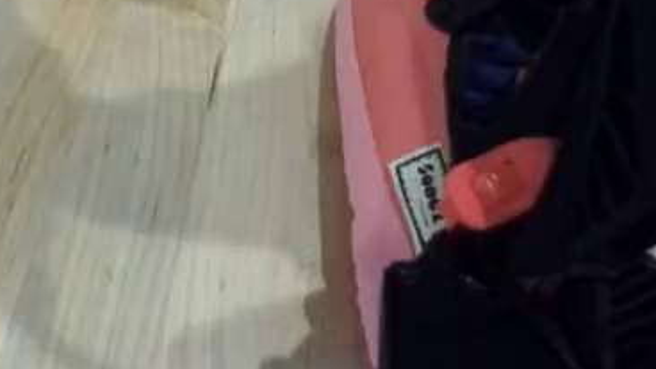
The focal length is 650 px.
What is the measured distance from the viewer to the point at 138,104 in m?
0.267

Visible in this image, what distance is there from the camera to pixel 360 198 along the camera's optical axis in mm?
238

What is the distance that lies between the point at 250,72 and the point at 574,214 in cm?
18.7

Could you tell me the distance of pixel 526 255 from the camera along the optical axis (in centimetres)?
15.9

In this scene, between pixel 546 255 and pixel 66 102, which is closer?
pixel 546 255

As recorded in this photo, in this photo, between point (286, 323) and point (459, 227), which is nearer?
point (459, 227)

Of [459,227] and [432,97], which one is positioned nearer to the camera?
[459,227]

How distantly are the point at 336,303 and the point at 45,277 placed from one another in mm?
101

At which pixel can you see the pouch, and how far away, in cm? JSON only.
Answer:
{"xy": [382, 127], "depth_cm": 22.4}

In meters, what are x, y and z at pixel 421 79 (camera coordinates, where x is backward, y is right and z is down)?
(-0.221, 0.032, -0.036)

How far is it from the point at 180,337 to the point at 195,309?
11 mm

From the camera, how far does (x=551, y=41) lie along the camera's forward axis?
0.148 m

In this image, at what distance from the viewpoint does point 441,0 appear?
16.4 cm

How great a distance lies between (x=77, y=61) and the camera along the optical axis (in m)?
0.268

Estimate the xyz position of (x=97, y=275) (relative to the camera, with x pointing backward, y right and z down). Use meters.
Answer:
(-0.225, -0.078, 0.031)

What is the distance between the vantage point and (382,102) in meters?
0.228

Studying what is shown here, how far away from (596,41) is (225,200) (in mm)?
159

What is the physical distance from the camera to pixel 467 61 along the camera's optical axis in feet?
0.550

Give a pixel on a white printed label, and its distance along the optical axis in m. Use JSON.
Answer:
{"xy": [421, 195], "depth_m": 0.214}
